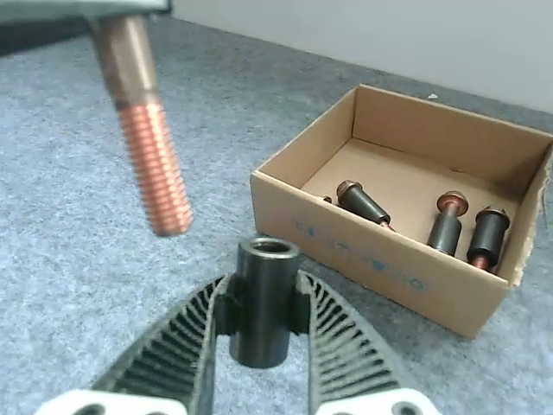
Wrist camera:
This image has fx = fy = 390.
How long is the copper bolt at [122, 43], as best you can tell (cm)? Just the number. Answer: 4.3
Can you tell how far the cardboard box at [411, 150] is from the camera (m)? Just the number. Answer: 0.336
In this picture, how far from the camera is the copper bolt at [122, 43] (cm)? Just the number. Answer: 7.3
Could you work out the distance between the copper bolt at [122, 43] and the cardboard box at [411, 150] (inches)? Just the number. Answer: 11.7
